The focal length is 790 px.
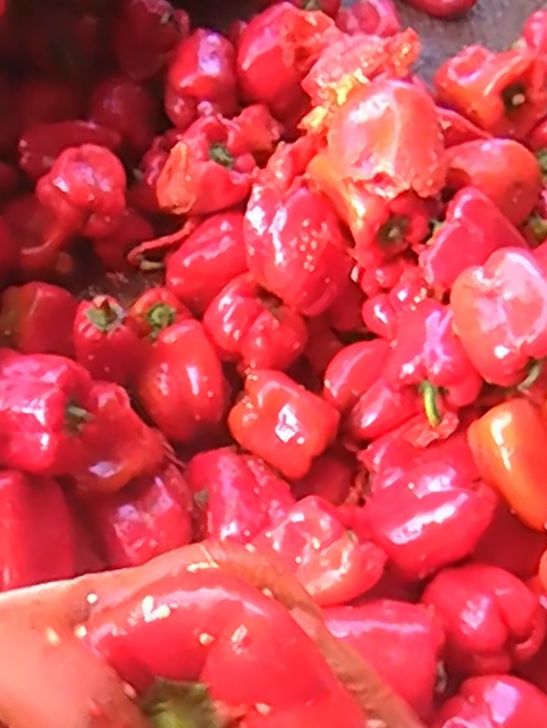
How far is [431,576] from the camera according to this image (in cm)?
68.0

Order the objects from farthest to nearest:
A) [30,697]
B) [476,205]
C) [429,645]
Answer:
[476,205], [429,645], [30,697]

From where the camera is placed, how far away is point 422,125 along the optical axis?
0.731 meters

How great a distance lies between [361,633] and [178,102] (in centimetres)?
57.1

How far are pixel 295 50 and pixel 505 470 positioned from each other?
49.1 centimetres

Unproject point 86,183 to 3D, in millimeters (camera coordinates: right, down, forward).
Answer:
(-184, -178, 781)

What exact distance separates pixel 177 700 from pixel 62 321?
22.27 inches

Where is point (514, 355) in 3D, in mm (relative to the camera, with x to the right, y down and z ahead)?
(193, -6, 644)

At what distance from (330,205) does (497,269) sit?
0.597 ft

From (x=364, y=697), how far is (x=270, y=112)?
2.445ft

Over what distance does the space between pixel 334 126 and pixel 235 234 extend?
0.487 ft

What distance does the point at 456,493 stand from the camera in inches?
25.98

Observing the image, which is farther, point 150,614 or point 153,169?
point 153,169

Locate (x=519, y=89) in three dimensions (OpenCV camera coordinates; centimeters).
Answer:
(26.7, -29.9, 88.9)

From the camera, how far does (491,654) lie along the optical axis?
2.050 ft

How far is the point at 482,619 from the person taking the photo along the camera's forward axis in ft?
2.054

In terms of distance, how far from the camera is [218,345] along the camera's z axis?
0.779 metres

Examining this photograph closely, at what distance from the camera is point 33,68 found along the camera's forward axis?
0.887 meters

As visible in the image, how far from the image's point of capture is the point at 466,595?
0.643 metres

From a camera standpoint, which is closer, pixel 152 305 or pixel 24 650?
pixel 24 650

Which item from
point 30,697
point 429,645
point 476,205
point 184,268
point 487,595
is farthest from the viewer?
point 184,268

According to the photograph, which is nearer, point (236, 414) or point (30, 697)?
point (30, 697)

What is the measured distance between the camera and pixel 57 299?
0.783 meters
